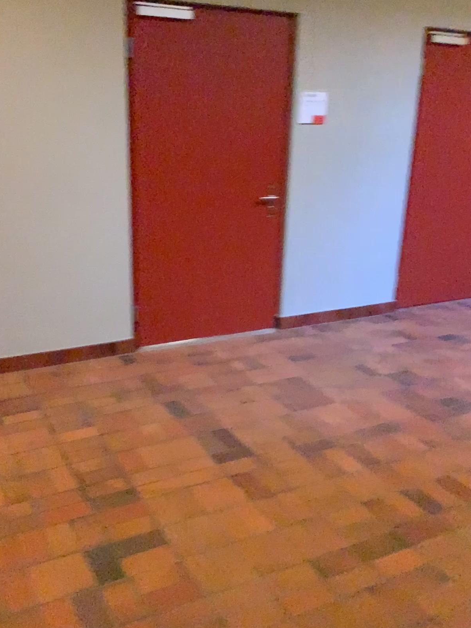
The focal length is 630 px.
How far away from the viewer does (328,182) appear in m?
4.64

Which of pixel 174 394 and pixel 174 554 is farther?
pixel 174 394

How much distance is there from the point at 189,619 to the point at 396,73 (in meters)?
3.90

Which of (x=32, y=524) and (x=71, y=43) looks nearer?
(x=32, y=524)

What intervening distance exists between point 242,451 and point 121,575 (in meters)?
0.97

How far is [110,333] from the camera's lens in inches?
165

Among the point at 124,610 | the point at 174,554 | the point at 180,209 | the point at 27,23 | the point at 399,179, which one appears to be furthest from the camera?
the point at 399,179

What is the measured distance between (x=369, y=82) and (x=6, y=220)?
2.69 m

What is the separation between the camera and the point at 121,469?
2841mm

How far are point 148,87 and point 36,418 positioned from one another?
208cm

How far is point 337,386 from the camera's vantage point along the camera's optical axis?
3773mm

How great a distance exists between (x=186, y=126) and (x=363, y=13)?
1.48 metres

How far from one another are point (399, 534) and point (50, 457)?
5.15 feet

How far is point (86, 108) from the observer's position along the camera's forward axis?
367 centimetres

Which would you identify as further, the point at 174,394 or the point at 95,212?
the point at 95,212

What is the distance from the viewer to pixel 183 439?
312 cm

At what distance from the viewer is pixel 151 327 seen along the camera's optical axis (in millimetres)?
4362

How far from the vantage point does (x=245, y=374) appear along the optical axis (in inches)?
154

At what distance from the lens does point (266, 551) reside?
7.69ft

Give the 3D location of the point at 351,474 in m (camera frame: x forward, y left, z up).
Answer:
(2.86, -0.53, -0.73)

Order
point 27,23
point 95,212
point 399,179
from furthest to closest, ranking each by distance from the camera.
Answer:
1. point 399,179
2. point 95,212
3. point 27,23

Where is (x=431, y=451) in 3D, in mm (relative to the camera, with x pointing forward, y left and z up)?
(3079, -952, -666)

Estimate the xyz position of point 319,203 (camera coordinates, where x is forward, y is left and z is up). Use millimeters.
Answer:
(4668, -623, 822)
